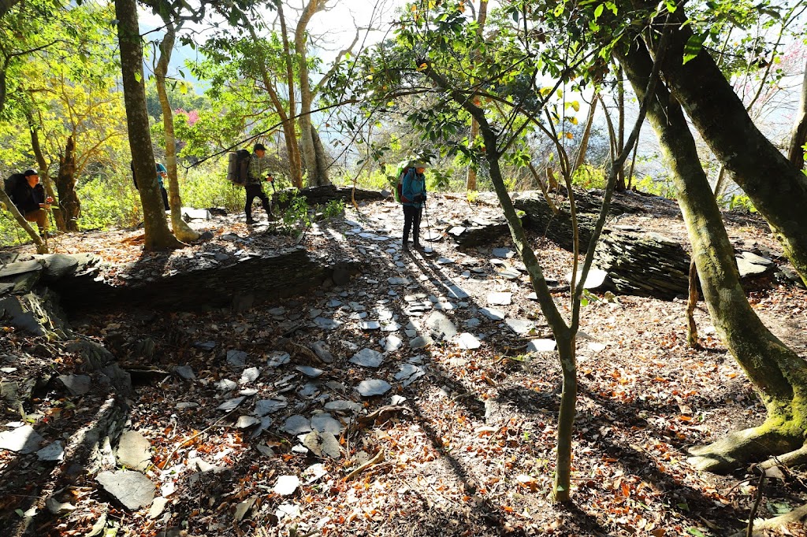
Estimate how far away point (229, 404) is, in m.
4.812
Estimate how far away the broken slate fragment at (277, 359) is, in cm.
580.1
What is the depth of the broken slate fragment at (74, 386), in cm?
421.5
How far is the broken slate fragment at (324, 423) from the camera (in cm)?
450.8
